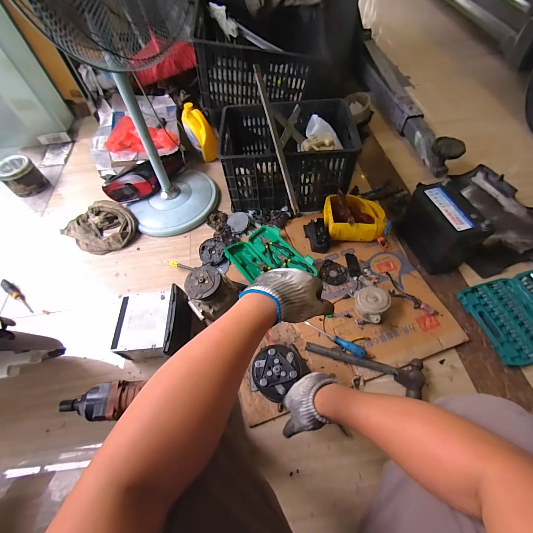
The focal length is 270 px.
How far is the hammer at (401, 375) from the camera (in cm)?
77.4
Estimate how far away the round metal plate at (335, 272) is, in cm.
95.7
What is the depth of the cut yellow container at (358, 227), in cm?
101.5
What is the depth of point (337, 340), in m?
0.81
